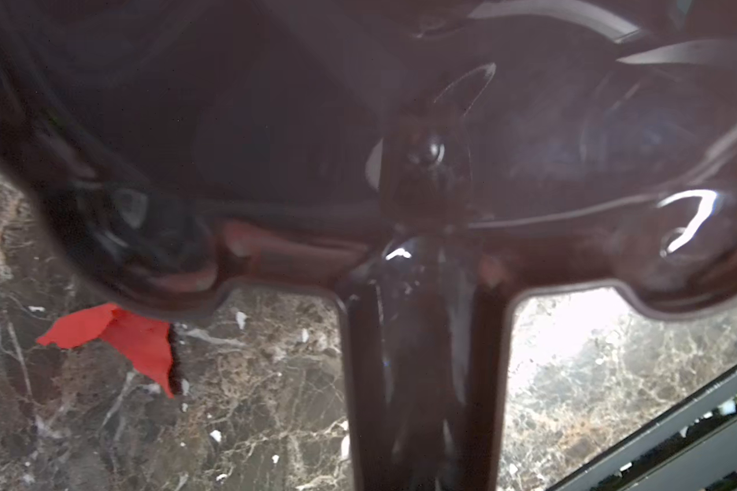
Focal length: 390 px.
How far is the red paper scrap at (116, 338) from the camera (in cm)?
21.2
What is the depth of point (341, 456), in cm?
21.2
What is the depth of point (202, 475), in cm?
23.0
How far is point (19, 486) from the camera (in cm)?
25.7
